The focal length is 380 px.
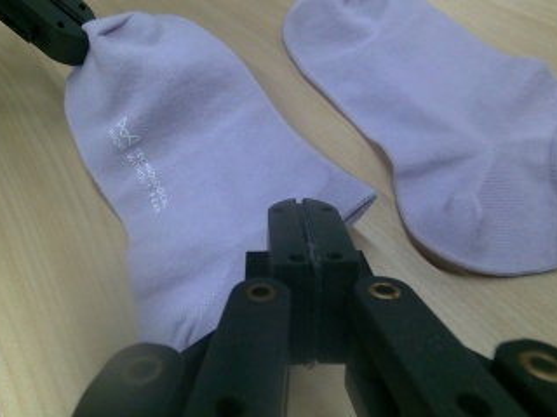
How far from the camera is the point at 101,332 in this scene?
13.9 cm

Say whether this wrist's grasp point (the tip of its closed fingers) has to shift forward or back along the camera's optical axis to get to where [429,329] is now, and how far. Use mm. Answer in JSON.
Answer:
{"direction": "back", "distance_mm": 53}

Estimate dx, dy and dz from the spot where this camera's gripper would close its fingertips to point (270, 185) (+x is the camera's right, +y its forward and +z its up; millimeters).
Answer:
(-8, 35, 16)

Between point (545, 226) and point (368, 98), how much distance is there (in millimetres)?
88

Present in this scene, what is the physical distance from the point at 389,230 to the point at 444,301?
31 millimetres

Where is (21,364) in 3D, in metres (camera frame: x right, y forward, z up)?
(-0.096, 0.137, -0.058)

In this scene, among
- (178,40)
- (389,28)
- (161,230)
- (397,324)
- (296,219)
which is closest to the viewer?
(397,324)

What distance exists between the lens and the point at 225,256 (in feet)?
0.42

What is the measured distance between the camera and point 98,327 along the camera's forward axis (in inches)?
5.54

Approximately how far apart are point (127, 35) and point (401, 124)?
0.13 m

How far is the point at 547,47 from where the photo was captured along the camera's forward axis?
0.18 meters

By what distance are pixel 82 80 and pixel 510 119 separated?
0.616 ft

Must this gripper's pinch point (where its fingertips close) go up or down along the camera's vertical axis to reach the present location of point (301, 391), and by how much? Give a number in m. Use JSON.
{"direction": "down", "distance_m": 0.051}

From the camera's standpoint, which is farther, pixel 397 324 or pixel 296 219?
pixel 296 219

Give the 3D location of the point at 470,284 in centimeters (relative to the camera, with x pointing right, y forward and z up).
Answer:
(6.5, 13.0, -2.6)

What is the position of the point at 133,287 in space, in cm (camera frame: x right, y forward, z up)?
(-5.5, 14.2, -3.0)

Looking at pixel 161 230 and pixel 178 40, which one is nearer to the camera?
pixel 161 230

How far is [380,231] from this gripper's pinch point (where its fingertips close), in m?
0.05

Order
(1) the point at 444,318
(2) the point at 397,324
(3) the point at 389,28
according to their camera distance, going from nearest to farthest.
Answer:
(2) the point at 397,324, (1) the point at 444,318, (3) the point at 389,28

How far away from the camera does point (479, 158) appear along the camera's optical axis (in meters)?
0.15

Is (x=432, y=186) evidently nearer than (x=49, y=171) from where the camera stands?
Yes

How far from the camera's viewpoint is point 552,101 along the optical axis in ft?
0.54

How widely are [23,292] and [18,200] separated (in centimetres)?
5.0

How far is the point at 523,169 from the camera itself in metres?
0.15

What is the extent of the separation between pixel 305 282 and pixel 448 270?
0.08 meters

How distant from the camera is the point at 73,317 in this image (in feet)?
0.47

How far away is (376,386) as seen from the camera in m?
0.06
